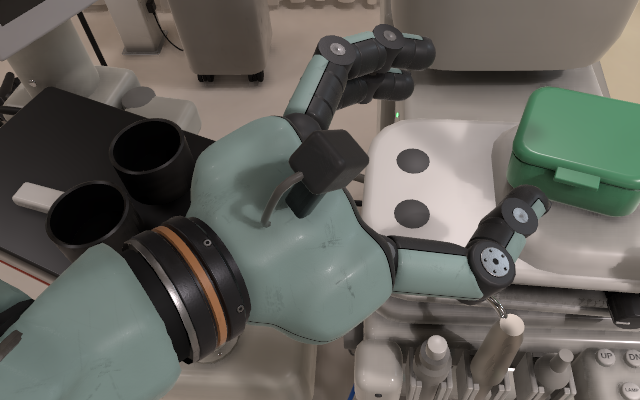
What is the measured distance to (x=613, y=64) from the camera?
42.69 inches

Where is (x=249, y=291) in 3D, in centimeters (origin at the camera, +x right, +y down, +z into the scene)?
(-2.9, 3.8, 22.1)

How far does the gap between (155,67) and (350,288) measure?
6.258 ft

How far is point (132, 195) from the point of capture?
38.9 cm

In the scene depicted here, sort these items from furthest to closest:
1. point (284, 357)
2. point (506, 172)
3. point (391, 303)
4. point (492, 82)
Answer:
point (284, 357) → point (492, 82) → point (391, 303) → point (506, 172)

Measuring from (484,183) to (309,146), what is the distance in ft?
0.92

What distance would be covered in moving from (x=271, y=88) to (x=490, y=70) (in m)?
1.31

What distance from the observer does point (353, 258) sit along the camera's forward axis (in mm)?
232

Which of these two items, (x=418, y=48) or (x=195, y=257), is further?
(x=418, y=48)

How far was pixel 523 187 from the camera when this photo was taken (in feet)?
1.04

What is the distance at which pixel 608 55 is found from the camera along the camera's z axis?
1095mm

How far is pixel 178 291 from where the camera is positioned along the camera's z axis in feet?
0.66

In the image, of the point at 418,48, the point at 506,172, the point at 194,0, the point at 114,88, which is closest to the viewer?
the point at 418,48

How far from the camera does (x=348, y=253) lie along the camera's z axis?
0.764 ft

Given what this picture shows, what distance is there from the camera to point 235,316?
215 millimetres

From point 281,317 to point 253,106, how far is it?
1.62m

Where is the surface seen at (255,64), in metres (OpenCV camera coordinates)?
(-0.214, -0.450, 1.758)

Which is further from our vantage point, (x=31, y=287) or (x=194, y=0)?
(x=194, y=0)

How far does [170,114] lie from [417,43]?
0.905 feet

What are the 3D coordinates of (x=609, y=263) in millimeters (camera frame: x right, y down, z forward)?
(202, 44, 369)

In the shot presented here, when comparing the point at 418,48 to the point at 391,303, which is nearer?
the point at 418,48

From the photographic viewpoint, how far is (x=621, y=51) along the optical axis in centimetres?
110.1

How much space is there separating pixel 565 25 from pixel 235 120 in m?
1.33
